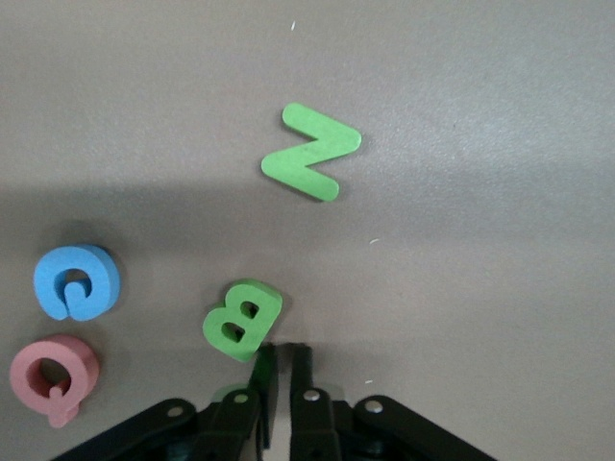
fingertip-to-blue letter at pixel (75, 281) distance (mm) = 94
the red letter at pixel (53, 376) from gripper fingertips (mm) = 102
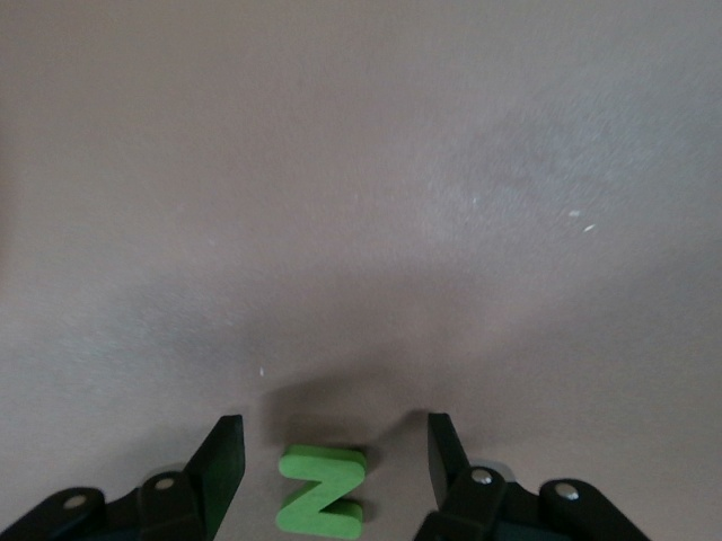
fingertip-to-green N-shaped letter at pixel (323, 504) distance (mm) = 27
